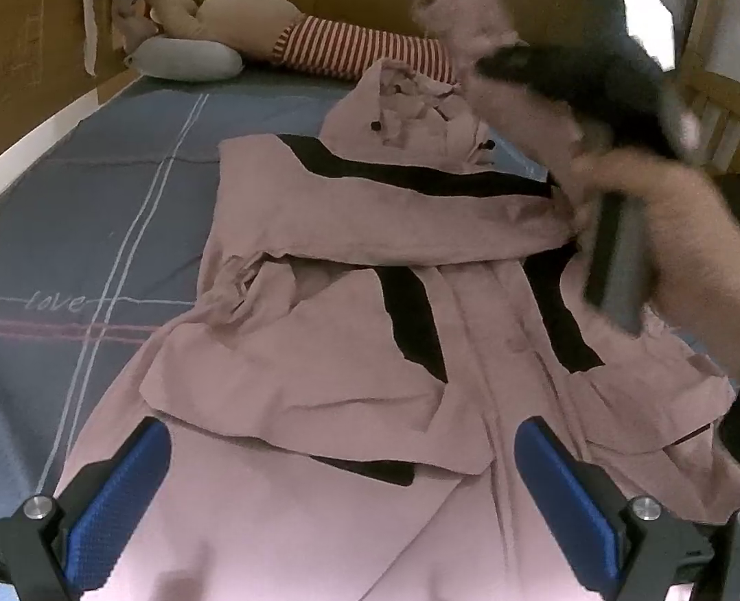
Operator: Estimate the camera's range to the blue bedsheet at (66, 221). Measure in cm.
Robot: 39.0 cm
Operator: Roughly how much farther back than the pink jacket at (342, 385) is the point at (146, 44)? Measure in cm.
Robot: 51.0 cm
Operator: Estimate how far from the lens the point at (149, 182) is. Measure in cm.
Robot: 47.1 cm
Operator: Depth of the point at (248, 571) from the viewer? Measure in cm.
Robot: 14.9 cm
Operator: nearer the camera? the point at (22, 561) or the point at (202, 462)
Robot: the point at (22, 561)
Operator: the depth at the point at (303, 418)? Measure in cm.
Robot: 20.7 cm
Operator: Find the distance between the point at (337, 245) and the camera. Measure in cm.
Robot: 34.6 cm
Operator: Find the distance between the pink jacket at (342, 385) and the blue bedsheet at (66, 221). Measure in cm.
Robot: 39.3 cm
